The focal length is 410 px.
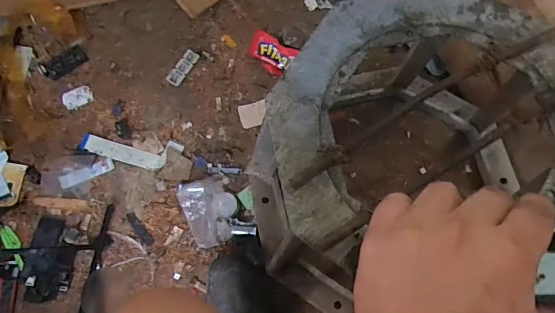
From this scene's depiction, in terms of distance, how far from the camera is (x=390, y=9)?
0.530 metres

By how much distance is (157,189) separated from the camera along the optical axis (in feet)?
2.712

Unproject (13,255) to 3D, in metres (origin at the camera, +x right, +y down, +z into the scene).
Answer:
(-0.509, 0.190, 0.787)

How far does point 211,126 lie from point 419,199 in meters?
0.696

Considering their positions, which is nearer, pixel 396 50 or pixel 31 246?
pixel 31 246

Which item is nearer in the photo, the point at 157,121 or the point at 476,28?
the point at 476,28

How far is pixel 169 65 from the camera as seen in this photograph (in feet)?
3.020

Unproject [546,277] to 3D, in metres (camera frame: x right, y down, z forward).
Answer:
(0.142, 0.064, 0.216)

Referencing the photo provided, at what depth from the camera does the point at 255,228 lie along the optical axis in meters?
0.800

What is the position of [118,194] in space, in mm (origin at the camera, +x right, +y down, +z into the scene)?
(-322, 77, 829)

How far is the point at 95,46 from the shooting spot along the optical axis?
3.028 feet

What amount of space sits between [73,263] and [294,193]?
54.0 cm

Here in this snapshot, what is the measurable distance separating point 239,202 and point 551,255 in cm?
64.1

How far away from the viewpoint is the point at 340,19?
0.525 m

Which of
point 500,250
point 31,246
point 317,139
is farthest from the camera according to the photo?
point 31,246

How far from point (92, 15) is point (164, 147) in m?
0.361

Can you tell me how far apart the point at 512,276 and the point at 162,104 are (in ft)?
2.666

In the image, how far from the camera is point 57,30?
927 mm

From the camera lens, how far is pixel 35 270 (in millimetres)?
763

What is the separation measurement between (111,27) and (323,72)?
0.641 m

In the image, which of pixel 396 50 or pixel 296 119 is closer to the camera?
pixel 296 119

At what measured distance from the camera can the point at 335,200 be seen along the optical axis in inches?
18.10

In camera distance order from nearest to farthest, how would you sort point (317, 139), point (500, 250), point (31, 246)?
point (500, 250) < point (317, 139) < point (31, 246)
